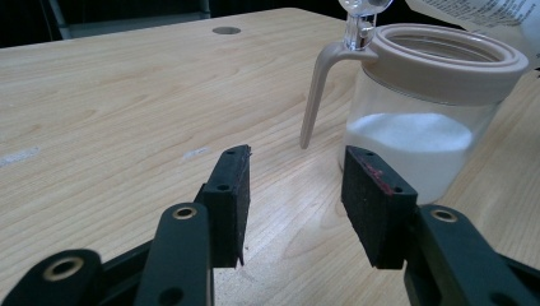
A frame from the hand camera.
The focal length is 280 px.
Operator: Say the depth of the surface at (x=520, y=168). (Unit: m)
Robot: 0.217 m.
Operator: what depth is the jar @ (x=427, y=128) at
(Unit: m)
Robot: Estimated at 0.147 m.
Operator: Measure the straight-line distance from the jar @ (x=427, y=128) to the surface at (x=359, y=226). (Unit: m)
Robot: 0.088 m or so.
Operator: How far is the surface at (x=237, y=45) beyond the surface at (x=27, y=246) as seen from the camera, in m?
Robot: Around 0.272 m deeper.
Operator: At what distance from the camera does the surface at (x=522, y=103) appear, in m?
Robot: 0.310 m, roughly.
